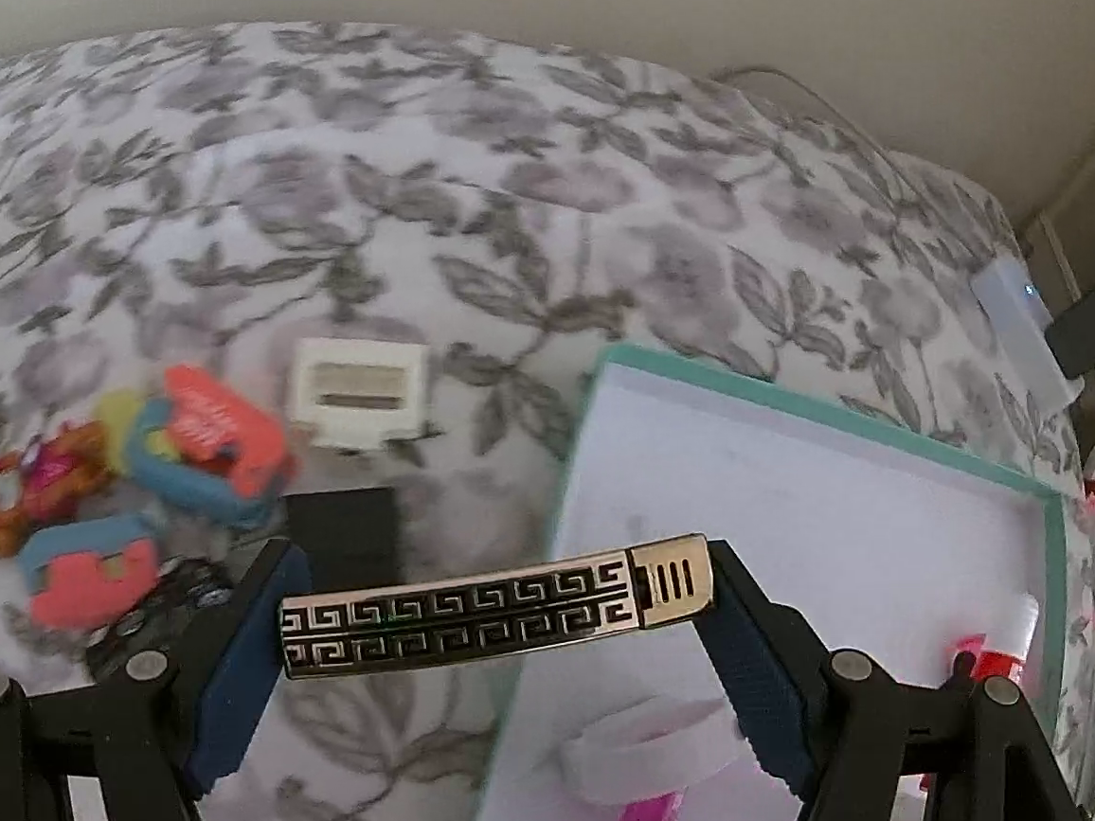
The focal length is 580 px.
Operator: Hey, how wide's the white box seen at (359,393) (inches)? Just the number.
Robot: 2.2
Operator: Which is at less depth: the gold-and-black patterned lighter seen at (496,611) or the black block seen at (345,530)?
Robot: gold-and-black patterned lighter
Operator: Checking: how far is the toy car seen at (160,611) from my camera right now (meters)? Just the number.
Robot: 0.170
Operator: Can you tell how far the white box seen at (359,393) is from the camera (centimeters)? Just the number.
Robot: 21.8
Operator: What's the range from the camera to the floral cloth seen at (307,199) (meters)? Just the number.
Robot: 0.287
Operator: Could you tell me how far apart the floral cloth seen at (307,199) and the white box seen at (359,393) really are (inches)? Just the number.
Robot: 5.3
